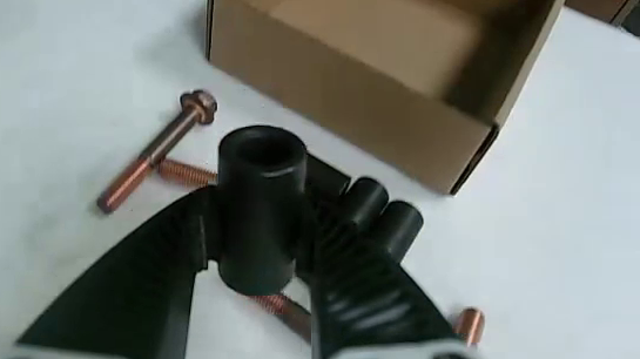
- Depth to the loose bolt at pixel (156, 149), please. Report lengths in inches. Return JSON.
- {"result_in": 9.8}
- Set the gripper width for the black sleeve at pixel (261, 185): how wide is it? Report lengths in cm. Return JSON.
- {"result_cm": 2.0}
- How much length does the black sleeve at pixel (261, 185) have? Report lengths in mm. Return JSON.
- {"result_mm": 42}
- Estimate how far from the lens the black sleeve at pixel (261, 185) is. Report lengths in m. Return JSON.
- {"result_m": 0.115}
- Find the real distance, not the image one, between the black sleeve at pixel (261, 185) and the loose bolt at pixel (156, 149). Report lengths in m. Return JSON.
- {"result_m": 0.144}
